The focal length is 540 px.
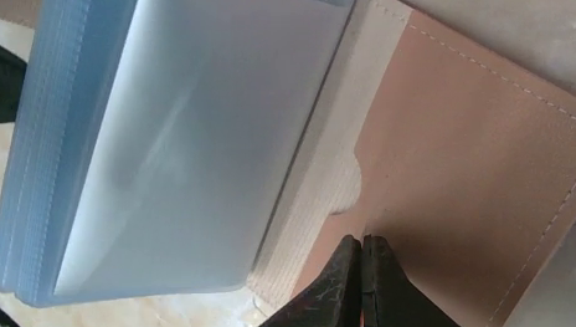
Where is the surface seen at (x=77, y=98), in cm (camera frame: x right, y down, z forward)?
(-4.2, -1.3, 11.9)

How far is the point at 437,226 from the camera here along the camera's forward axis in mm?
137

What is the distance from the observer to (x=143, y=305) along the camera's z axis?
219 mm

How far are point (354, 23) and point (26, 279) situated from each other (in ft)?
0.34

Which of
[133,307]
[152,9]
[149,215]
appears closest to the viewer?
[152,9]

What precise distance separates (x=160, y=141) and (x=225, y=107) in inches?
0.69

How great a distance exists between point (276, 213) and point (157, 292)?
0.04 meters

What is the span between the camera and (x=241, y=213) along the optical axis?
0.535 feet

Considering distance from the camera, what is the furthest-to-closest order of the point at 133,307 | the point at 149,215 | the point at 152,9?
1. the point at 133,307
2. the point at 149,215
3. the point at 152,9

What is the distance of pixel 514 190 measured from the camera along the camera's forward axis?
0.12m

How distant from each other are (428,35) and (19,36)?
0.587ft

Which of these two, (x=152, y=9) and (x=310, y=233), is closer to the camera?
(x=152, y=9)

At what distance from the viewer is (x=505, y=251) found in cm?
12.7

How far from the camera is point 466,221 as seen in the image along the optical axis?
13.2 cm

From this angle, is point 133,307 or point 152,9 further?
point 133,307

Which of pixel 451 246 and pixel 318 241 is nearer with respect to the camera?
pixel 451 246

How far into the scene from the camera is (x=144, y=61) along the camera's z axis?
121 millimetres

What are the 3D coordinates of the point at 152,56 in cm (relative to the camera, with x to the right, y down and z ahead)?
(-2.8, -2.3, 12.1)

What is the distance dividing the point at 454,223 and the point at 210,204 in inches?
2.65

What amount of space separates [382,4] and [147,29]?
6.0 cm

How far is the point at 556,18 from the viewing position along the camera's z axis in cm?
11.6

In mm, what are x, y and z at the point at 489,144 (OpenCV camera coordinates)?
(50, -5, 126)

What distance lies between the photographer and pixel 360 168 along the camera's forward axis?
0.15m
